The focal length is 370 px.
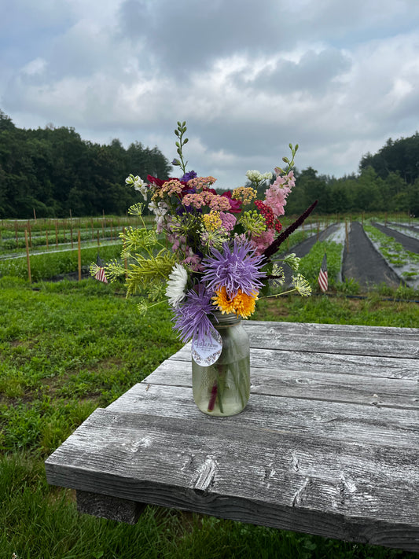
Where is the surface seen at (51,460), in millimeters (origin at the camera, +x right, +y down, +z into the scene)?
(-400, 458, 941)

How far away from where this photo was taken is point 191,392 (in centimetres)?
127

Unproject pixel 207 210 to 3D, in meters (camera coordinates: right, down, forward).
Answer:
(-0.01, -0.19, 1.00)

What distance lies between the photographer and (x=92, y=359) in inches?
136

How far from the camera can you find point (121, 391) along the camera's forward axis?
2.89 metres

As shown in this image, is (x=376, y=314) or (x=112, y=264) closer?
(x=112, y=264)

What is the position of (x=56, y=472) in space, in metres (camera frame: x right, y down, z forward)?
(-0.38, 0.49, 0.93)

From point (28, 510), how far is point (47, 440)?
64cm

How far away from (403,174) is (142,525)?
88463mm

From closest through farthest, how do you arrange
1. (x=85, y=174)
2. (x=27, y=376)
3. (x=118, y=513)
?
1. (x=118, y=513)
2. (x=27, y=376)
3. (x=85, y=174)

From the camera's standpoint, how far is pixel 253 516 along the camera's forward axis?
0.81 m

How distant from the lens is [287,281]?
7.55 metres

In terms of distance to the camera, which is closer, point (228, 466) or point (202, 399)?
point (228, 466)

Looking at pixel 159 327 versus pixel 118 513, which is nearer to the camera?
pixel 118 513

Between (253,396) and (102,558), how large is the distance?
2.90 feet

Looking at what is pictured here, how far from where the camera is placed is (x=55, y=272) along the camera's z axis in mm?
8828

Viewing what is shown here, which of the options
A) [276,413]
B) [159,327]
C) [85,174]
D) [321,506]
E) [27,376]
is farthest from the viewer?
[85,174]

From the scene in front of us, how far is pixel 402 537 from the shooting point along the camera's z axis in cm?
73

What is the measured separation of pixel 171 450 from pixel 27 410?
2118 millimetres

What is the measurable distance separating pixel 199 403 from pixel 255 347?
2.01 ft

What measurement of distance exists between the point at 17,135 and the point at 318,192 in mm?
40962

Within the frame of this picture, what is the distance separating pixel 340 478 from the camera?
0.83 meters

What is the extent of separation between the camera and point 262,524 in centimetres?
82
